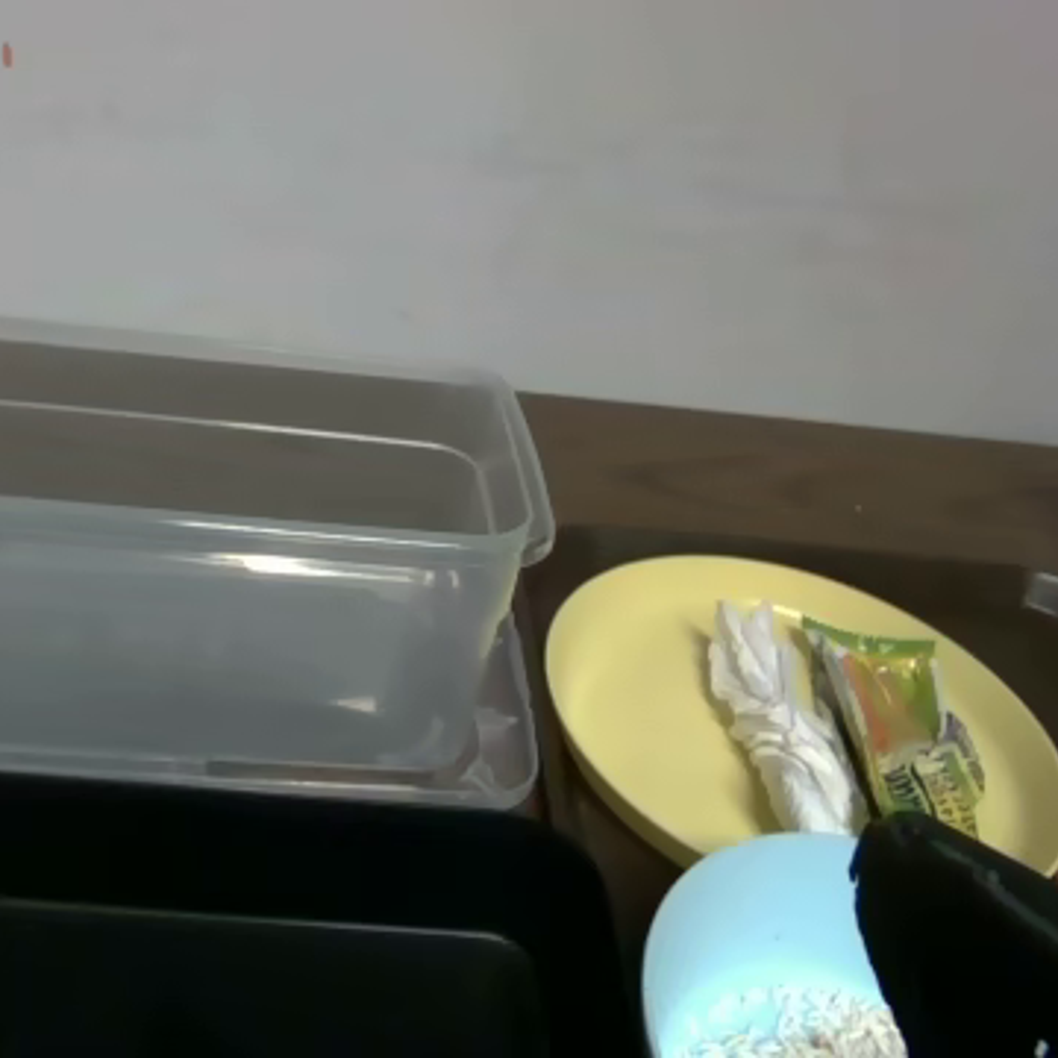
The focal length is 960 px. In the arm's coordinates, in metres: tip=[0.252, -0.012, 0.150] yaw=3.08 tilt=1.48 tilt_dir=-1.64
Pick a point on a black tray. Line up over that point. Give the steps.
Black tray: pixel (236, 924)
Where the gripper would land: below the picture
Error right in the picture ~ -0.028 m
Error up in the picture ~ 0.108 m
Picture right, in the arm's axes = (cos(yaw), sin(yaw)) = (cos(3.08), sin(3.08)) = (-0.998, 0.062)
Picture up, in the arm's axes = (-sin(yaw), cos(yaw)) = (-0.062, -0.998)
Move = error right * picture right + error up * picture up = -0.028 * (-0.998, 0.062) + 0.108 * (-0.062, -0.998) = (0.021, -0.110) m
New position = tip + move = (0.252, -0.012) + (0.021, -0.110) = (0.273, -0.122) m
Distance to move = sqrt(0.021**2 + (-0.110)**2) = 0.112 m
Lined up to begin with (within 0.02 m)? 0.112 >= 0.02, so no
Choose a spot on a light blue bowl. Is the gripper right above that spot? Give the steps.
Light blue bowl: pixel (750, 927)
Where the gripper would land: below the picture
Error right in the picture ~ 0.111 m
Error up in the picture ~ 0.102 m
Picture right, in the arm's axes = (cos(yaw), sin(yaw)) = (cos(3.08), sin(3.08)) = (-0.998, 0.062)
Picture up, in the arm's axes = (-sin(yaw), cos(yaw)) = (-0.062, -0.998)
Move = error right * picture right + error up * picture up = 0.111 * (-0.998, 0.062) + 0.102 * (-0.062, -0.998) = (-0.117, -0.095) m
New position = tip + move = (0.252, -0.012) + (-0.117, -0.095) = (0.135, -0.107) m
Distance to move = sqrt((-0.117)**2 + (-0.095)**2) = 0.151 m
Lined up (within 0.02 m)? 0.151 >= 0.02, so no
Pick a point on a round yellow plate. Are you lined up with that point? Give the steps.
Round yellow plate: pixel (633, 630)
Where the gripper would land: below the picture
Error right in the picture ~ 0.111 m
Error up in the picture ~ 0.252 m
Picture right, in the arm's axes = (cos(yaw), sin(yaw)) = (cos(3.08), sin(3.08)) = (-0.998, 0.062)
Picture up, in the arm's axes = (-sin(yaw), cos(yaw)) = (-0.062, -0.998)
Move = error right * picture right + error up * picture up = 0.111 * (-0.998, 0.062) + 0.252 * (-0.062, -0.998) = (-0.126, -0.245) m
New position = tip + move = (0.252, -0.012) + (-0.126, -0.245) = (0.126, -0.257) m
Distance to move = sqrt((-0.126)**2 + (-0.245)**2) = 0.276 m
Lined up (within 0.02 m)? 0.276 >= 0.02, so no
